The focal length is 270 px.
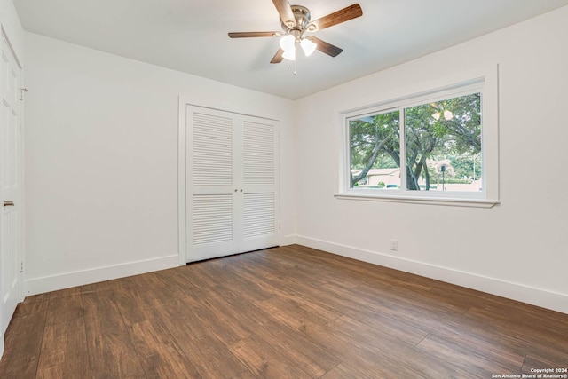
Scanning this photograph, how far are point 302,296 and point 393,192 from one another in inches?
68.8

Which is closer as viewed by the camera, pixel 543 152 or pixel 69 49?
pixel 543 152

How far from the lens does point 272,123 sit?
13.9 ft

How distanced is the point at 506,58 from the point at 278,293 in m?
2.92

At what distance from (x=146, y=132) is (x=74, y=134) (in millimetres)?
664

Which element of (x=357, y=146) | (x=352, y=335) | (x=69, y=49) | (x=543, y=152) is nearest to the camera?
(x=352, y=335)

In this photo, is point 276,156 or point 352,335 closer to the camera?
point 352,335

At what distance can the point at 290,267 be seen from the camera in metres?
3.24

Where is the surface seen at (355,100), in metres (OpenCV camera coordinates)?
(0.95, -1.18, 3.57)

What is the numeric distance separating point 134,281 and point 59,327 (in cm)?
87

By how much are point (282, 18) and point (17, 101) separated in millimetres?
2261

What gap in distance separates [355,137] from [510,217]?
2.01 meters

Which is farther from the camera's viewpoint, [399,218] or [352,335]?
[399,218]

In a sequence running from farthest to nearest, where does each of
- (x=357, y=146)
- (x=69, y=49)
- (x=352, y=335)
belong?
(x=357, y=146)
(x=69, y=49)
(x=352, y=335)

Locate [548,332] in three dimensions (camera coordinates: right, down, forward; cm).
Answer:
(178, 96, 181)

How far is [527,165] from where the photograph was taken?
226 cm

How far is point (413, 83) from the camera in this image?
300 centimetres

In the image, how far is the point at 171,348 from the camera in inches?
65.5

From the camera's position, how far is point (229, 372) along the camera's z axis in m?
1.45

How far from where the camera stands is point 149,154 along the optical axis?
3088 millimetres

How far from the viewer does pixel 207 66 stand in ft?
10.3

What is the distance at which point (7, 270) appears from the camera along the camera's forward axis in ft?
6.30

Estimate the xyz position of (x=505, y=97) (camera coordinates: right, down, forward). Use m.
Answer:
(1.95, -0.81, 2.37)
